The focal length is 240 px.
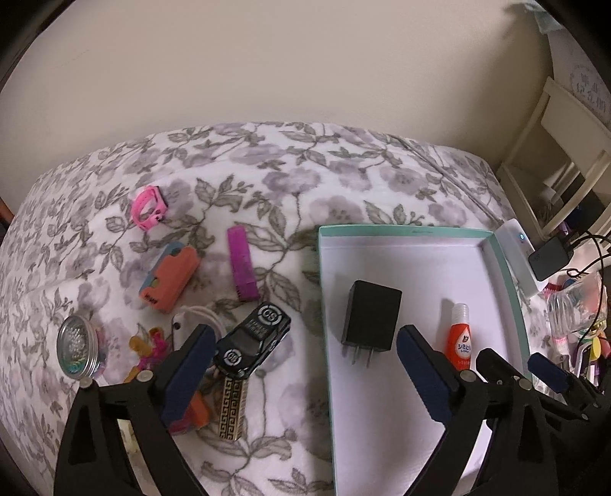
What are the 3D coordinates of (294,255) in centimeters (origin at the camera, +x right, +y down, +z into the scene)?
(-1.0, -0.7, 23.2)

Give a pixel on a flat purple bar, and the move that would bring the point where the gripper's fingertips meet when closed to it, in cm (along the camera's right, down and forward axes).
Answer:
[243,263], offset (-5.8, -3.4, 8.6)

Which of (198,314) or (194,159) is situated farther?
(194,159)

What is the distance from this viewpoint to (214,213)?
25.3 centimetres

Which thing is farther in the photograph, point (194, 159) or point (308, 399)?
point (194, 159)

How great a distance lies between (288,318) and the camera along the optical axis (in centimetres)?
18.6

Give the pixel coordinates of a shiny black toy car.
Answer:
(252, 340)

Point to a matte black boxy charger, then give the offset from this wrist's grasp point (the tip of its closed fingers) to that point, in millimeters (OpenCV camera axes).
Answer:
(370, 318), offset (52, 9, 45)

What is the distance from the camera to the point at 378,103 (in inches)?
12.81

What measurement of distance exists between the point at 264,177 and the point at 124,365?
271mm

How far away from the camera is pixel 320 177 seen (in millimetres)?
284

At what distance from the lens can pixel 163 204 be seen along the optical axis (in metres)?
0.24

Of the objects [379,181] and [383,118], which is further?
[383,118]

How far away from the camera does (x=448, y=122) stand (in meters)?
0.33

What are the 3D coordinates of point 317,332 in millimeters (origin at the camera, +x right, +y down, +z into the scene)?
(12, 61, 198)

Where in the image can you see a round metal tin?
[77,345]

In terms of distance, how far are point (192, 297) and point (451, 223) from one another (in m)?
0.32

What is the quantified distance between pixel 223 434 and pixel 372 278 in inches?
7.55

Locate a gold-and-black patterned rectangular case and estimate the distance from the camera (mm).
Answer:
(231,410), 146 mm

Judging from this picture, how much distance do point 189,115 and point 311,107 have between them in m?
0.23

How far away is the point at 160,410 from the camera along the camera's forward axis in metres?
0.06

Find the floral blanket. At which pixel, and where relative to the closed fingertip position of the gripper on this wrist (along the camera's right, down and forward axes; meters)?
[267,183], offset (-0.045, -0.132, 0.145)

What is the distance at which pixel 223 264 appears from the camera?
224mm
